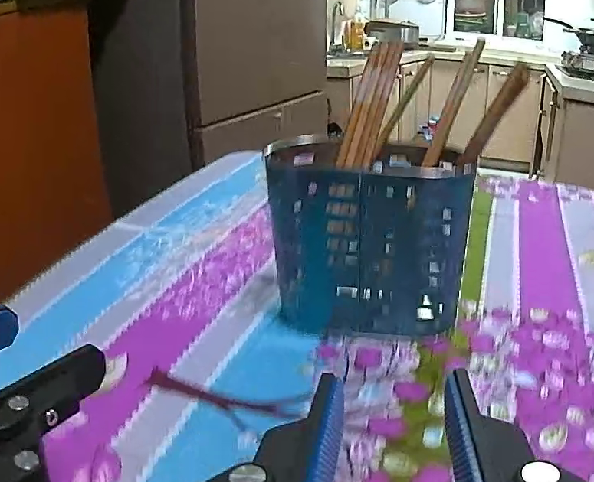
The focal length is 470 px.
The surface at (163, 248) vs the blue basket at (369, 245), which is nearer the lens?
The blue basket at (369, 245) is nearer.

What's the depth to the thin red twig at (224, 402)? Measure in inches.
Its depth is about 12 inches.

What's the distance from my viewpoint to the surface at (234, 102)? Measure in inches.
It's roughly 41 inches from the lens.

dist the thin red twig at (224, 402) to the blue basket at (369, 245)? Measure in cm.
My estimate is 15 centimeters.

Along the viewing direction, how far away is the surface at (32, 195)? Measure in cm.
Estimated at 89 centimeters.

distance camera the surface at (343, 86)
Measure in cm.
Maybe 180 centimeters.

